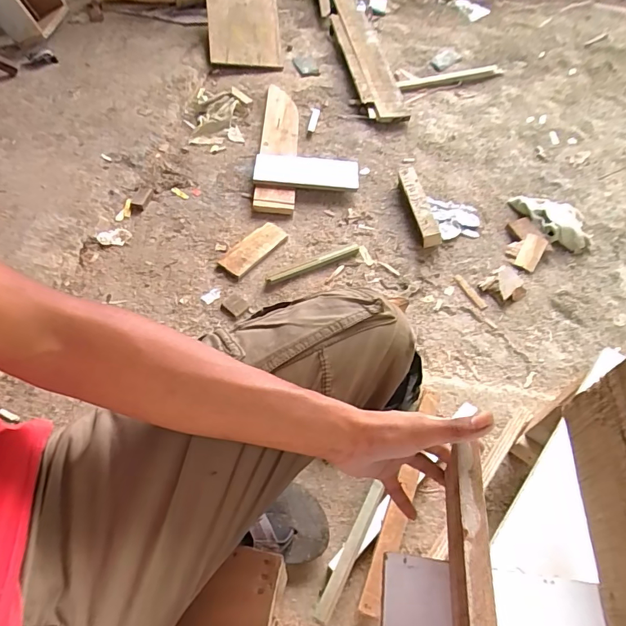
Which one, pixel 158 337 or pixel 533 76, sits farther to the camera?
pixel 533 76

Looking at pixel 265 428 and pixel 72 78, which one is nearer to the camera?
pixel 265 428

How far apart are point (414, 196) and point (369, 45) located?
2.601 feet

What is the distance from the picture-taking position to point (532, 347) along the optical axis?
2.926 ft

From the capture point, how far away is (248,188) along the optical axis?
108.3 cm

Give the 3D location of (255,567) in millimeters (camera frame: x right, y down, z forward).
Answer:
(-59, 262, 445)

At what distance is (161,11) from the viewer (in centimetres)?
157.0

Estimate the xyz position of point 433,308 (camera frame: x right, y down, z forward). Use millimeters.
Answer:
(260, -10, 935)

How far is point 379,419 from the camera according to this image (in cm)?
37.5

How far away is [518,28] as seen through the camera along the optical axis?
173.4 centimetres

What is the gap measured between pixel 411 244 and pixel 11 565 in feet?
3.025

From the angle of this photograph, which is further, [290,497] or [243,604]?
[290,497]

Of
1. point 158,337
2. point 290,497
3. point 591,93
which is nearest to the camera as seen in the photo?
point 158,337

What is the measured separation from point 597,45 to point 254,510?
2.121 m

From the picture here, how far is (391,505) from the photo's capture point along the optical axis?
64.7 cm

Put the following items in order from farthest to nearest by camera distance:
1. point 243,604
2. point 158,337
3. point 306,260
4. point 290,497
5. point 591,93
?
point 591,93 > point 306,260 > point 290,497 > point 243,604 > point 158,337

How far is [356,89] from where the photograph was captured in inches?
53.84

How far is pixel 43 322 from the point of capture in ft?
0.960

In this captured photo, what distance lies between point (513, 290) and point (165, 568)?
2.819 feet

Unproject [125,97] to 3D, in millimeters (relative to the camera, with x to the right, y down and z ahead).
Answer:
(-539, -620, 1242)

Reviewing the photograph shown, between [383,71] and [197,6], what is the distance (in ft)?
2.312

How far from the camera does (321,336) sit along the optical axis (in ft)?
1.398

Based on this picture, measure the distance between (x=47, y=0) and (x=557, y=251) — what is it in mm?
1822
